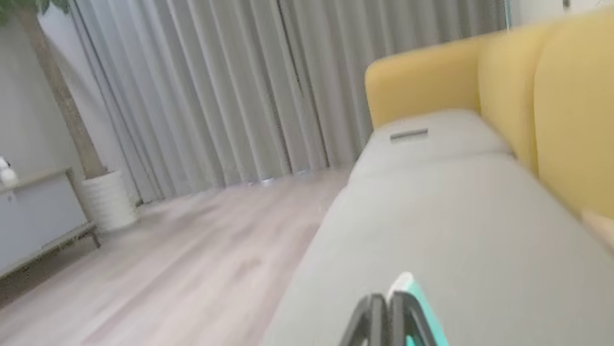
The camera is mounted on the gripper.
Estimate the distance from the camera to point [126, 245]. (Unit: centimetres)
=> 289 centimetres
Estimate how far from the lens point [323, 151] is. (Unit: centimetres)
=> 370 centimetres
What distance separates point [31, 45] from the camera (centimetres)?
=> 342 centimetres
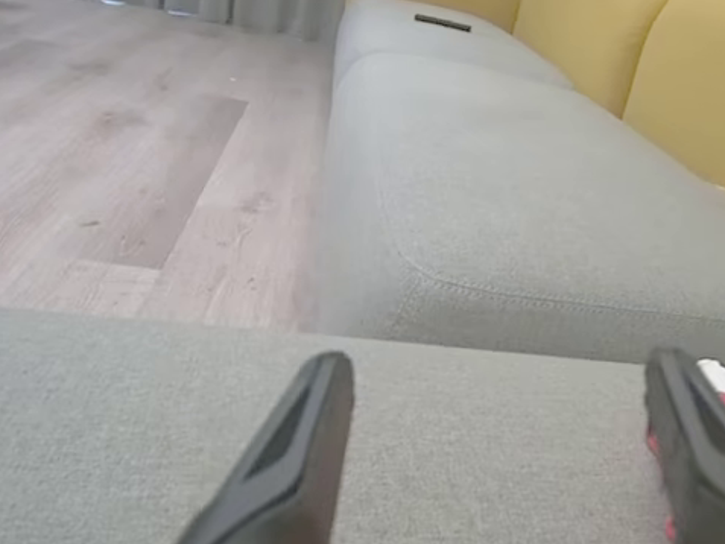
Estimate the distance from the camera to point [169, 73]. (Unit: centimetres)
=> 254 centimetres
Estimate how far from the lens point [712, 52] is. (Unit: centimetres)
=> 128 centimetres
What distance separates point [174, 56] from the camera (centimetres)?
=> 275 centimetres
